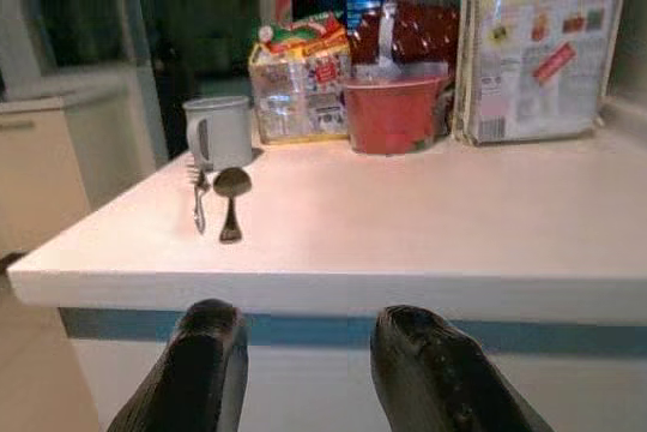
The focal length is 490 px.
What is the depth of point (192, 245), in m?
0.398
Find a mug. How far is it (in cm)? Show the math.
Pixel: (218, 132)
Opposite edges: (187, 135), (249, 131)
Size in pixels = √((249 − 187)² + (135 − 131)²) = 62 px
True size ≈ 7.6 cm
Depth = focal length × true size / size in pixels = 490 × 7.6 / 62 = 60.1 cm
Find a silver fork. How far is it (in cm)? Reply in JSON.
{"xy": [197, 174], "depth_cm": 59.6}
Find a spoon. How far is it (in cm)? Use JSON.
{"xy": [231, 183], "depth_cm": 51.5}
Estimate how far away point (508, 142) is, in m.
0.571
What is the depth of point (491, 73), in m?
0.540
